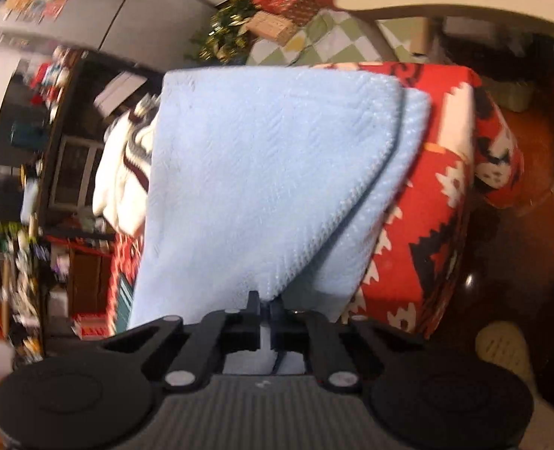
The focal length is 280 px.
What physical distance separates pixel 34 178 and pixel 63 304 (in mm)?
839

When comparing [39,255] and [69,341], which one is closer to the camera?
[39,255]

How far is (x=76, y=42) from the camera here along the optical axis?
837 millimetres

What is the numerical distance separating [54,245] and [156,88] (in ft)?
3.497

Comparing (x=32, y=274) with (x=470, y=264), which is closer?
(x=470, y=264)

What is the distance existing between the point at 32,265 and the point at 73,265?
29.0cm

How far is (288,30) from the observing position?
1010 mm

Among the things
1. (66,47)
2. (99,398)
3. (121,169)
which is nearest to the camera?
(99,398)

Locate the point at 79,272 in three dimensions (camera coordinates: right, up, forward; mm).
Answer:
(-1209, -283, 1387)

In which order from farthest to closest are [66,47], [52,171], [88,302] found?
[88,302] → [52,171] → [66,47]

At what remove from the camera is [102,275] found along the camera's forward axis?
4.932 ft

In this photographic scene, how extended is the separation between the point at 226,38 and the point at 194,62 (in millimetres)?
222

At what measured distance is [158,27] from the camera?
1.083 m

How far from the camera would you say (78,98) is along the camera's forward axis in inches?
43.07

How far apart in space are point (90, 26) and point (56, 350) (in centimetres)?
206.8

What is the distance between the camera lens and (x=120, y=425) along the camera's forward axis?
0.119 ft

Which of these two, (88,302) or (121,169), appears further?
(88,302)

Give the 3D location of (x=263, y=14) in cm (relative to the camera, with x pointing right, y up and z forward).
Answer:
(-5.2, 102.7, 107.4)

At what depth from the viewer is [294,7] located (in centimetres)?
90.2

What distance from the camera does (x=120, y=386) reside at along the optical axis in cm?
4.7

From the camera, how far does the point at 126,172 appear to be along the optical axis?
40.9cm

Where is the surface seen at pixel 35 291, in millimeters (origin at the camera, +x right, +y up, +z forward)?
(-1482, -397, 1200)

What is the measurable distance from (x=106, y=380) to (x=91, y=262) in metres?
1.769
